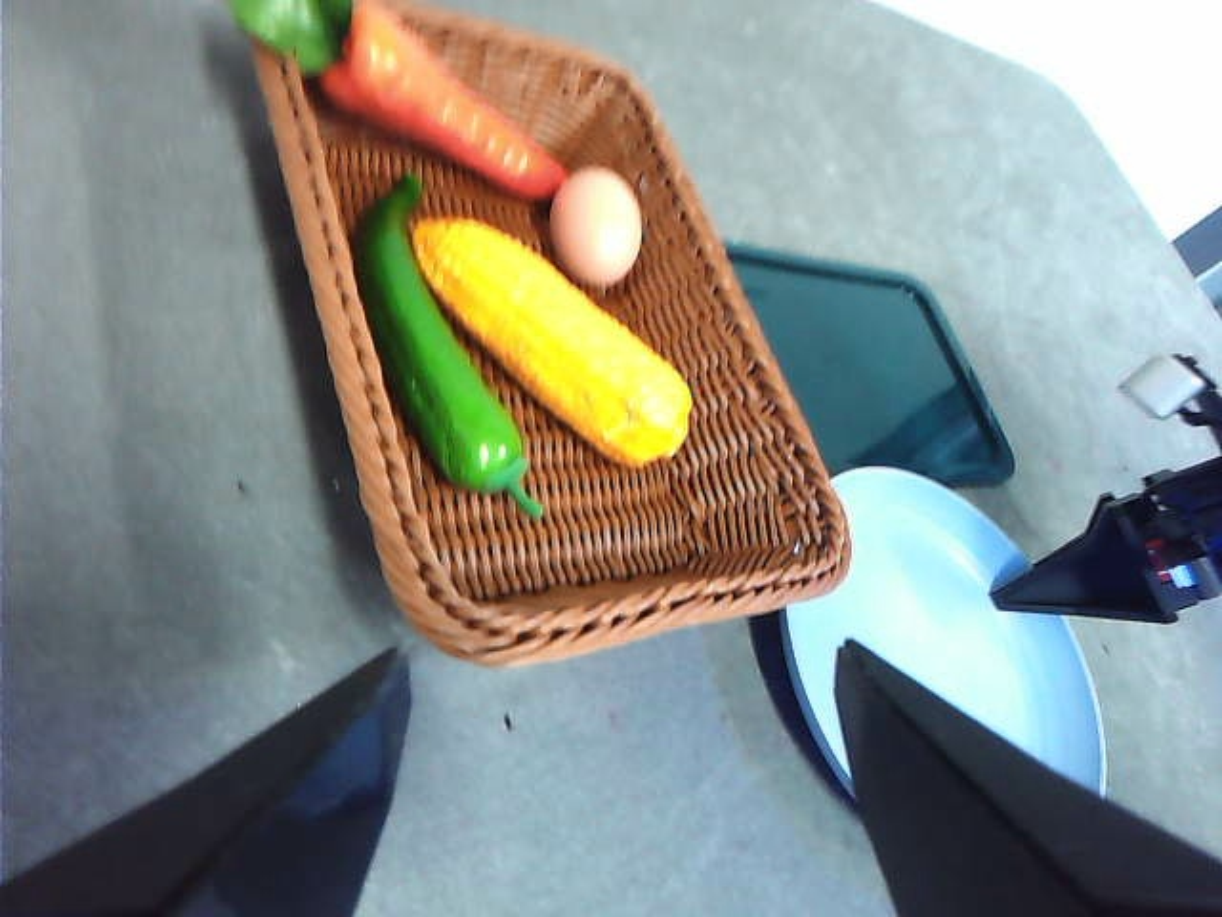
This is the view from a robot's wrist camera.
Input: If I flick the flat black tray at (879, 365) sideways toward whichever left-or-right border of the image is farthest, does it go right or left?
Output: left
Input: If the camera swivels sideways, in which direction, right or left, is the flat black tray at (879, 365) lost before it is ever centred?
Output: left
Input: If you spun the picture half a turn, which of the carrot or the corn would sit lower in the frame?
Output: the carrot
